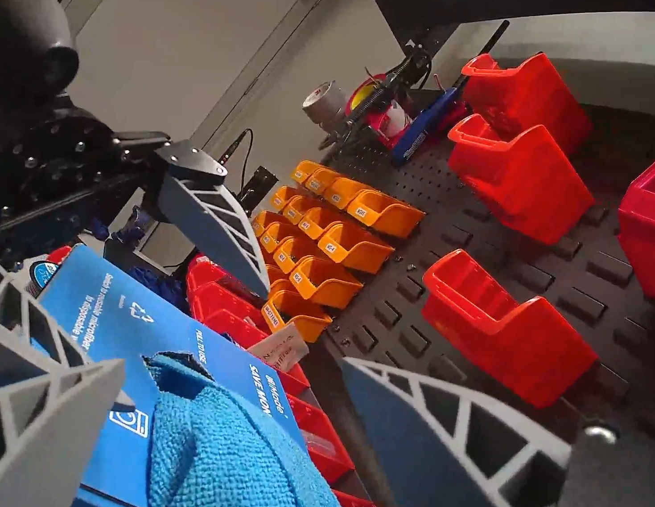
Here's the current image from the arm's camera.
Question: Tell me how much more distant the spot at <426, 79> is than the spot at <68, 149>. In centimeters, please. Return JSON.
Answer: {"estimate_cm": 97.6}

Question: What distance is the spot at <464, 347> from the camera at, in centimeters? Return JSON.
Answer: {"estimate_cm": 38.2}

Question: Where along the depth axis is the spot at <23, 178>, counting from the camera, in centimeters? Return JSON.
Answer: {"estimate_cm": 15.6}

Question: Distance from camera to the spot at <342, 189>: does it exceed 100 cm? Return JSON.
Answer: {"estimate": false}

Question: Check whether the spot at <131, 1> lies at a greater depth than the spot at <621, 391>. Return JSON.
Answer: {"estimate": true}

